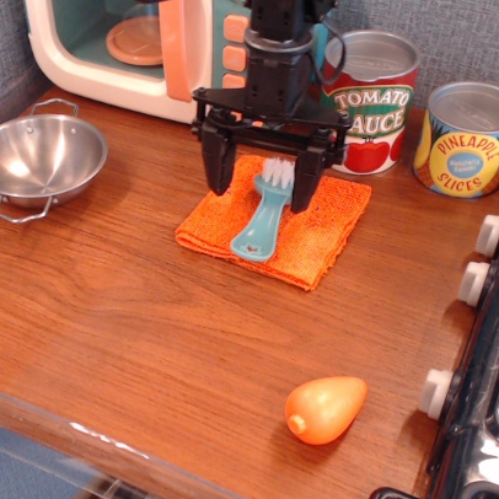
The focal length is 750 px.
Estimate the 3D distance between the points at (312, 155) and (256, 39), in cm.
7.7
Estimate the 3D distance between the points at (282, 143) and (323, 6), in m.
0.09
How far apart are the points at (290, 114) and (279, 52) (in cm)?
4.5
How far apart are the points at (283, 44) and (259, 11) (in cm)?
2.2
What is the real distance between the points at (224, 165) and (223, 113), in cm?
3.5
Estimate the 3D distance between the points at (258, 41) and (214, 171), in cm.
9.5
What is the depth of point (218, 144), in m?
0.48
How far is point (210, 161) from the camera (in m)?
0.49
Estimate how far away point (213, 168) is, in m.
0.49
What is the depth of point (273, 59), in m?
0.43
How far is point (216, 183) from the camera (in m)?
0.50
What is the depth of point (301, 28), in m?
0.43
